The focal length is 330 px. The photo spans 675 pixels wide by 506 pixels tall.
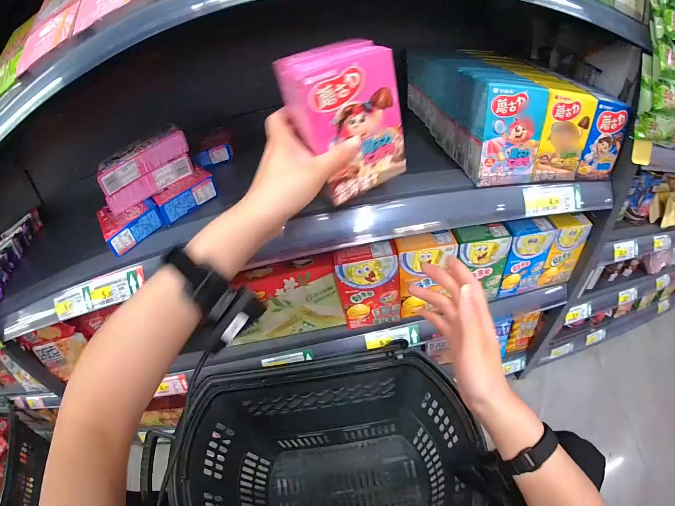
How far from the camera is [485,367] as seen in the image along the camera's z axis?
0.23 meters

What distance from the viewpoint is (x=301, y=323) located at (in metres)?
0.55

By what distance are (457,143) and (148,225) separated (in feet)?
1.41

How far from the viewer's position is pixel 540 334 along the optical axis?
2.293ft

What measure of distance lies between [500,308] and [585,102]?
0.50 meters

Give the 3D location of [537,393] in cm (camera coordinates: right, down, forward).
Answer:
(57.3, 38.8, 75.3)

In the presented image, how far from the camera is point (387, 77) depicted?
0.26m

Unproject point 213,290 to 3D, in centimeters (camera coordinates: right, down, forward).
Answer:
(-9.8, 2.7, 24.5)

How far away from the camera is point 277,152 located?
275mm

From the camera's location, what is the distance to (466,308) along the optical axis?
244 mm

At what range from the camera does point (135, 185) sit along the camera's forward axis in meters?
0.40

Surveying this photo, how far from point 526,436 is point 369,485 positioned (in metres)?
0.57

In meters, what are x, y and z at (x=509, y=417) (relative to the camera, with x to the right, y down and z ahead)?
(0.143, 0.134, 0.222)

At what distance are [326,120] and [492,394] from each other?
0.27 m

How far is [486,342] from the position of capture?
0.774 ft

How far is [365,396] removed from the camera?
0.57m
